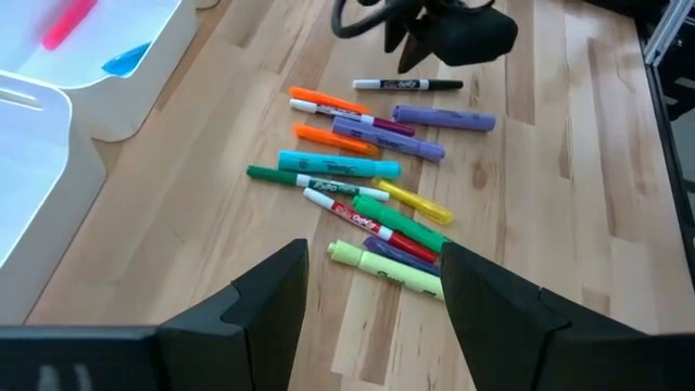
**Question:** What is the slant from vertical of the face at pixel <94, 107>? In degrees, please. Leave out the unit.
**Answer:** 10

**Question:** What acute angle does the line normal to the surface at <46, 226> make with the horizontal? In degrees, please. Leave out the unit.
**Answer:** 5

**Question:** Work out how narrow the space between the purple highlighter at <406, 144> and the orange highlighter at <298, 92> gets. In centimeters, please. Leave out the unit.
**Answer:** 2

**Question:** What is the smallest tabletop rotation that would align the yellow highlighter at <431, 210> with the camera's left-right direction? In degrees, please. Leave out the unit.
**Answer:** 28

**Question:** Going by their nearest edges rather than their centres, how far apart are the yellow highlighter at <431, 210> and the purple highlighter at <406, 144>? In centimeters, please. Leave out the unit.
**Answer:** 4

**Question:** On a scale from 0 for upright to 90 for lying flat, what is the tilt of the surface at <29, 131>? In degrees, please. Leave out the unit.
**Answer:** 7

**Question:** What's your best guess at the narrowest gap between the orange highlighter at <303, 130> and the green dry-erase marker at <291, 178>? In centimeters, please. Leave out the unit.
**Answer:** 4

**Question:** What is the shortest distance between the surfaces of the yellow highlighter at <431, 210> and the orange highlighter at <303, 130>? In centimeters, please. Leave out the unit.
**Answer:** 3

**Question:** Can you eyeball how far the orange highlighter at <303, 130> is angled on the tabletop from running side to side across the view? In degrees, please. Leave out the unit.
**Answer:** 12

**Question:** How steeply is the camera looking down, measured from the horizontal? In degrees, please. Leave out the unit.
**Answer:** 63

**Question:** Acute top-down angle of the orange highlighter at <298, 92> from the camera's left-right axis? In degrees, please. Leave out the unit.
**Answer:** 13

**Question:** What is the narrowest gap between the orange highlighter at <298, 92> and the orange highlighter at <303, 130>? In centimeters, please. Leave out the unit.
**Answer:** 3

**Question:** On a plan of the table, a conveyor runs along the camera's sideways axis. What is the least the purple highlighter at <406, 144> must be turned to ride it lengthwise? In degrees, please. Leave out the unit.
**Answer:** 12

